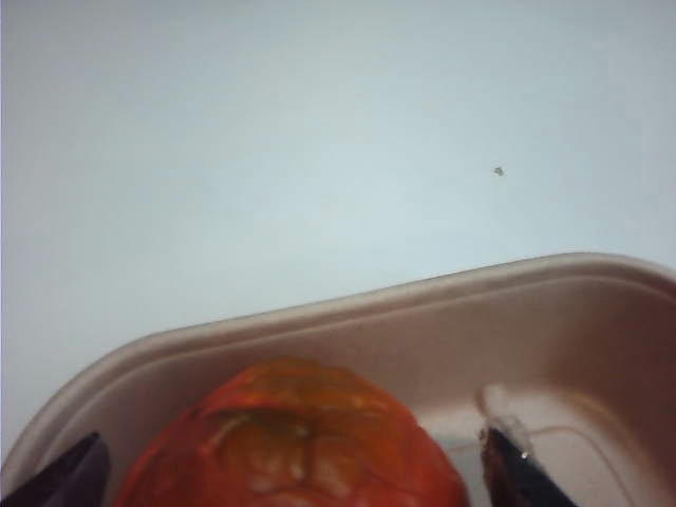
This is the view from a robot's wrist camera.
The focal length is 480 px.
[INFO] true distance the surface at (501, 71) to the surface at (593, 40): 6 centimetres
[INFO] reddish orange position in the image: (290, 445)
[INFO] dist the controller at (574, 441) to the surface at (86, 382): Not in the image
